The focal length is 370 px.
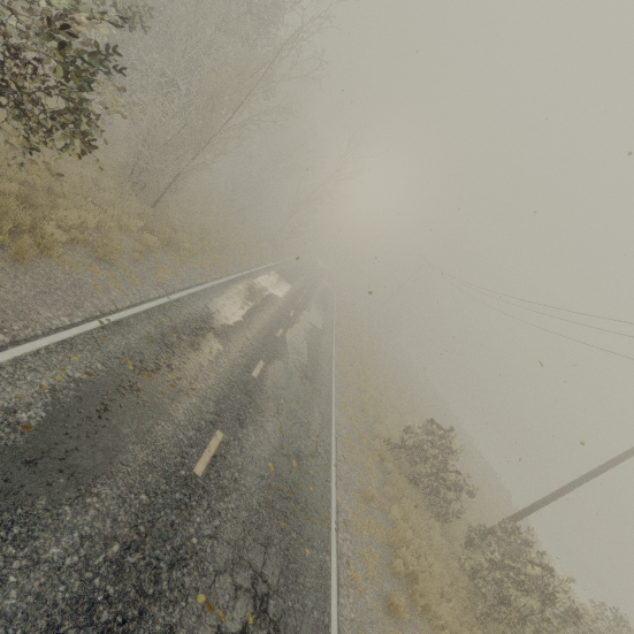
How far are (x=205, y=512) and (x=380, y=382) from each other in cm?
2066

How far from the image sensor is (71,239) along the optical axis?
10.1 meters

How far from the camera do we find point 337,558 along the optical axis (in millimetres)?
8138

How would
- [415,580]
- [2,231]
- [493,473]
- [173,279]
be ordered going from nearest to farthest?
[2,231], [415,580], [173,279], [493,473]

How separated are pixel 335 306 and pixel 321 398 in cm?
2577

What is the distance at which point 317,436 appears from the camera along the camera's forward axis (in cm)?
1185

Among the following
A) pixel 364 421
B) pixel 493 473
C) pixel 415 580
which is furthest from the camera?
pixel 493 473

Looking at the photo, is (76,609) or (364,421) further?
(364,421)

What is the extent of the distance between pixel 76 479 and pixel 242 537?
2.92 metres

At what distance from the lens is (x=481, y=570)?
11749 mm

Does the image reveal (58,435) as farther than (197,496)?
No

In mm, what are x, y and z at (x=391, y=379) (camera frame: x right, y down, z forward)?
(6205, 5205, 30704)

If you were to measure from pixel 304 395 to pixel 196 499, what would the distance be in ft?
24.9

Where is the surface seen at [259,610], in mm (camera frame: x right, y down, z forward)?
(-889, 4512, 5593)

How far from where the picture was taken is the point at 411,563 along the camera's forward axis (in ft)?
32.5

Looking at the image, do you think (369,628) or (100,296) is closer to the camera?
(369,628)

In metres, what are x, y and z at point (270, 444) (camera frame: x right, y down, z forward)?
(-1.18, 3.27, 9.34)

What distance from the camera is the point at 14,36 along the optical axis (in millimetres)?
17115

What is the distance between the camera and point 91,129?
24.0ft

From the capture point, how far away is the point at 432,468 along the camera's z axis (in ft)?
50.4
